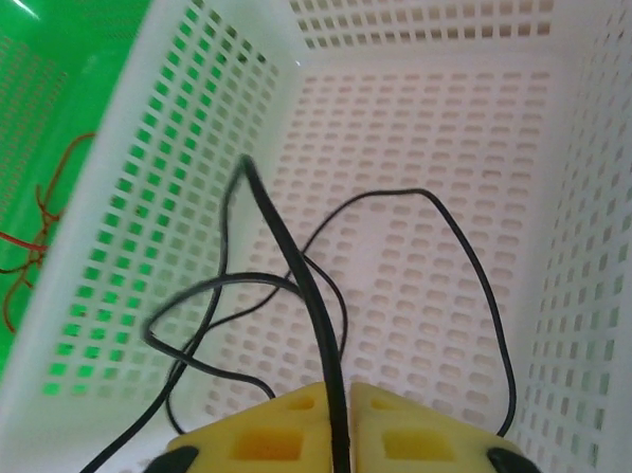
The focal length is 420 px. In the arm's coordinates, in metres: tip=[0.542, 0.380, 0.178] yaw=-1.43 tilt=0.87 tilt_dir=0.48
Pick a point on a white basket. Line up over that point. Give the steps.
White basket: pixel (598, 212)
Spot straight below the gripper: (439, 400)
Offset right in the picture ≈ 0.074 m
Offset up in the picture ≈ 0.067 m
Picture right, in the arm's axes = (cos(yaw), sin(yaw)) = (cos(-1.43), sin(-1.43)) = (0.140, -0.990)
Picture up, in the arm's axes = (-sin(yaw), cos(yaw)) = (0.990, 0.140)
Move = offset right × picture right + offset up × picture up = 0.074 × (0.140, -0.990) + 0.067 × (0.990, 0.140) = (0.077, -0.064) m
Goal = tip + move = (0.542, 0.380) + (0.077, -0.064) = (0.619, 0.316) m
Length of the move = √(0.077² + (-0.064)²) = 0.100 m
Lined up before moving (within 0.02 m)? 0.100 ≥ 0.02, so no
